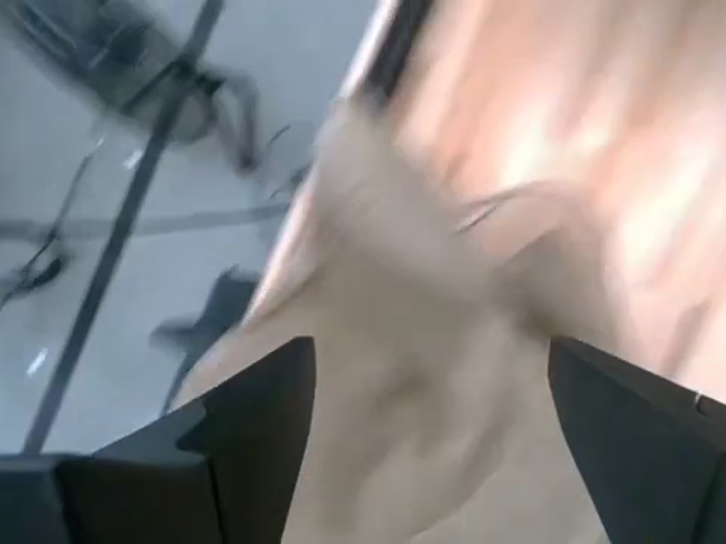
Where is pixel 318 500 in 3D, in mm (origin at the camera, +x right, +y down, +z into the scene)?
(-31, 160, 341)

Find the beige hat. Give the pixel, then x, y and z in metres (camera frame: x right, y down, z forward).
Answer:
[431,377], at (0.047, 0.071, 0.328)

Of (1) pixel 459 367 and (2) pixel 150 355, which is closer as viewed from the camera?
(1) pixel 459 367

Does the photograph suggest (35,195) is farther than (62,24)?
Yes

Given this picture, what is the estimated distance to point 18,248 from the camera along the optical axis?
159.0 centimetres

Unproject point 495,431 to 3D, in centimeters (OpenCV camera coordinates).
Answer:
(8.6, 10.3, 31.1)

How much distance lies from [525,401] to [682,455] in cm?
25.7

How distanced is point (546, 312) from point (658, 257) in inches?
2.98

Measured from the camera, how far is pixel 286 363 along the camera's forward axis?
0.09 m

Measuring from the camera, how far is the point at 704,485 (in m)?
0.06

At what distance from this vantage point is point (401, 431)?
332mm

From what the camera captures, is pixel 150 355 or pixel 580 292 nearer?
pixel 580 292

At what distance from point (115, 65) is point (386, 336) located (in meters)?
1.19

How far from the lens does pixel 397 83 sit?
36.0 centimetres

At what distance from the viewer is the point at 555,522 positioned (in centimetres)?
29.3

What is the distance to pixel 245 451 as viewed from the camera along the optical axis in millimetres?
68

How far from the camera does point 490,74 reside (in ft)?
1.11

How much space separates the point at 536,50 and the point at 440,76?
0.07 metres
